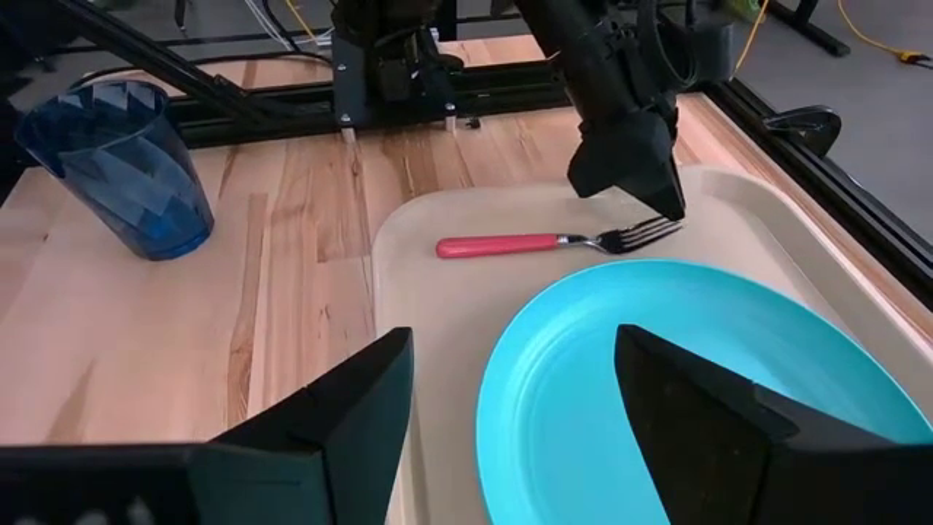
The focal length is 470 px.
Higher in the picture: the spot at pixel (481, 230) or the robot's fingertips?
the spot at pixel (481, 230)
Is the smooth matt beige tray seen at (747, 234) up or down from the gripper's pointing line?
down
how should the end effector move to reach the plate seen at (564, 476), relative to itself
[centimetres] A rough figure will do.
4 centimeters right / 15 centimeters down / 11 centimeters forward
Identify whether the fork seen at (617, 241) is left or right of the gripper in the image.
right
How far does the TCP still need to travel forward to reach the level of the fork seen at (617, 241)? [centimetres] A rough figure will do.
27 centimeters
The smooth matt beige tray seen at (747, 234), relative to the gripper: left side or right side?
right
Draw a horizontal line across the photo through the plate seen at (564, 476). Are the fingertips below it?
no
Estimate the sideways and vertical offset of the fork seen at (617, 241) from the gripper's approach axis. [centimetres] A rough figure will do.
11 centimeters right / 7 centimeters down
